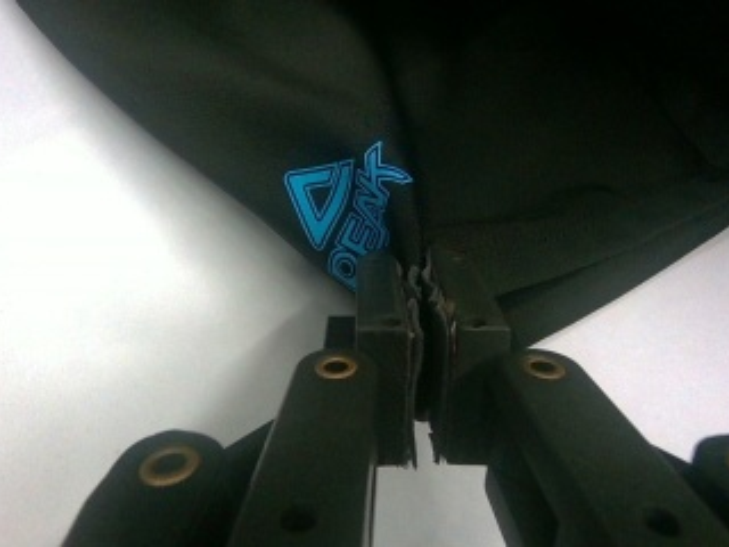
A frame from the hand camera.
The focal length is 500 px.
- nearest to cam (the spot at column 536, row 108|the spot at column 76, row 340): spot at column 76, row 340
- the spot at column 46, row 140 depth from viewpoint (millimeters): 151
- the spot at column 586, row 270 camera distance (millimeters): 138
